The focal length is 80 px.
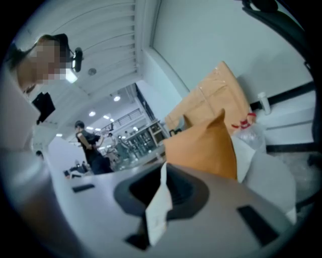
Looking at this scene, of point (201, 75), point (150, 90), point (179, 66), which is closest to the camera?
point (201, 75)

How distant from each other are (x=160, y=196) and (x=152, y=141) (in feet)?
7.33

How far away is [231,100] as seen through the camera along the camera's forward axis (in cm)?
54.4

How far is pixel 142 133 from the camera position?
8.494 feet

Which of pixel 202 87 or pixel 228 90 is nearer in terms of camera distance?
pixel 228 90

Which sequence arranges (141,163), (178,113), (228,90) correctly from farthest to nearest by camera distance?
(141,163), (178,113), (228,90)

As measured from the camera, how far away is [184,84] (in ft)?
4.19

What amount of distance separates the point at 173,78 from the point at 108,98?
7.03 meters

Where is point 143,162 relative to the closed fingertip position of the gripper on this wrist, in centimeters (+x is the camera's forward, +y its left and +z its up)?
(179.9, 51.3, -90.7)

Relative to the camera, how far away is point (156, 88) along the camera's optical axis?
191.5cm

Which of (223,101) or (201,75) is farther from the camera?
(201,75)

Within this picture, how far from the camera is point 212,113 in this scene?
2.660 ft

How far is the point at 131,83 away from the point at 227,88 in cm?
268.5

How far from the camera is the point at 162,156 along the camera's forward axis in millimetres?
1906

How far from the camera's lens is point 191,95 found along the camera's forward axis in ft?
3.22

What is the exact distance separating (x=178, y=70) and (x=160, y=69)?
1.171ft

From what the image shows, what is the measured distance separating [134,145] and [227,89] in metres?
2.82

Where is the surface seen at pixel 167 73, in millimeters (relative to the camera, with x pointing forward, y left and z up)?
(1264, -93, 1006)

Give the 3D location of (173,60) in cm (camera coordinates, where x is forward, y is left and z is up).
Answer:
(112.2, -20.0, 121.5)

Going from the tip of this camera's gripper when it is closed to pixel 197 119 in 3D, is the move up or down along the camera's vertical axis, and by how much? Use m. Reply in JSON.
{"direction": "up", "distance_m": 0.159}

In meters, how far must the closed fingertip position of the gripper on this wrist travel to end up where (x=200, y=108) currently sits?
1.03

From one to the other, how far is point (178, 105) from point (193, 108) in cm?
38.2

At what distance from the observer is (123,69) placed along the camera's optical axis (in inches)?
73.25

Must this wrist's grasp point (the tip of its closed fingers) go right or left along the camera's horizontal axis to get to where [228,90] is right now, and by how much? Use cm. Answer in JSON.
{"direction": "right", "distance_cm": 60.1}

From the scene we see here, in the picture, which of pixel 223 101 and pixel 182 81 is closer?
pixel 223 101

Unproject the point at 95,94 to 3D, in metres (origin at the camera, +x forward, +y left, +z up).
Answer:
(1.863, 2.162, 1.032)

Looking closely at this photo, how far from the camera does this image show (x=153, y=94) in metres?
2.31
